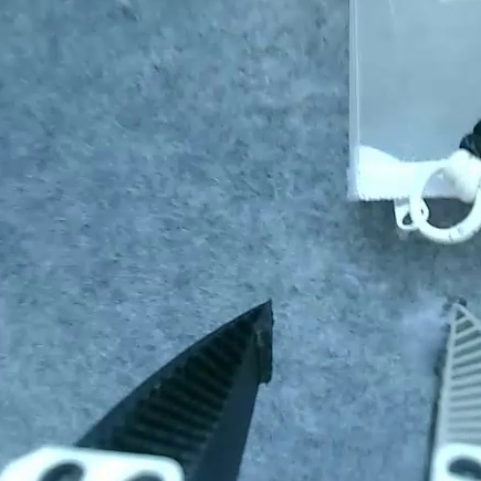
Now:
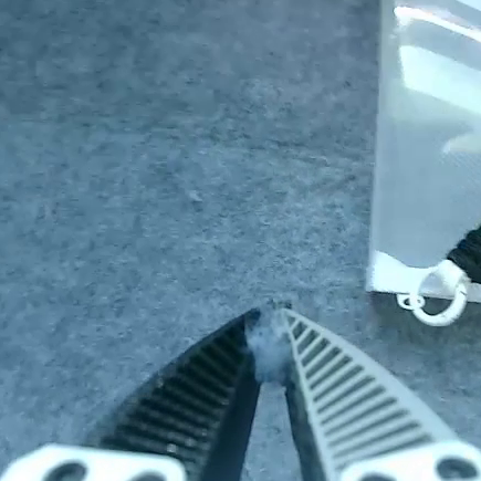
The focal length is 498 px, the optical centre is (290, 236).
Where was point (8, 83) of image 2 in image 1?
out of view
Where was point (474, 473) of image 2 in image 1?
on the gripper
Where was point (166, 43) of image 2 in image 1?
out of view
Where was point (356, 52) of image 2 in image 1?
out of view
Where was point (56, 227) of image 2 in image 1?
out of view
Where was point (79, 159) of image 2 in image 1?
out of view
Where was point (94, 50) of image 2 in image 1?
out of view
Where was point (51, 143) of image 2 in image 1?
out of view
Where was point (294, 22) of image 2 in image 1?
out of view
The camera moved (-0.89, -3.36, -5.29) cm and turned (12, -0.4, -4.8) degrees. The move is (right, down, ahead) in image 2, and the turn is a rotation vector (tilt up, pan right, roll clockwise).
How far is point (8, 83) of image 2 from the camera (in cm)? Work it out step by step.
Same point in image 1: out of view, so can't triangulate
Depth ≈ 28.8 cm
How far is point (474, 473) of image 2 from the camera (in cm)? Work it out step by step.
Same point in image 1: it moves with the camera, so can't triangulate
Depth ≈ 7.4 cm
